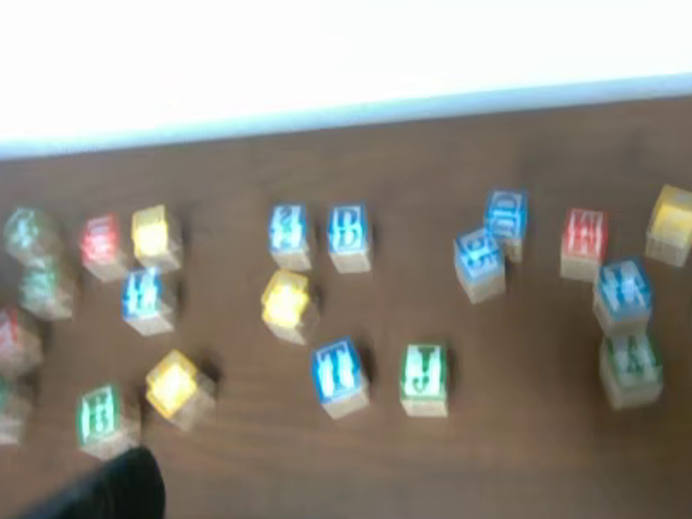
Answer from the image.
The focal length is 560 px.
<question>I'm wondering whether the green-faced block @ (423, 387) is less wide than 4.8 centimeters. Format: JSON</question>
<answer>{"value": true}</answer>
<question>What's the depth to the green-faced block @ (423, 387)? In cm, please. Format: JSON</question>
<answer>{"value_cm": 37.2}</answer>
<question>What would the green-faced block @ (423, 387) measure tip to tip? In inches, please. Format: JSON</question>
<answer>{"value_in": 1.9}</answer>
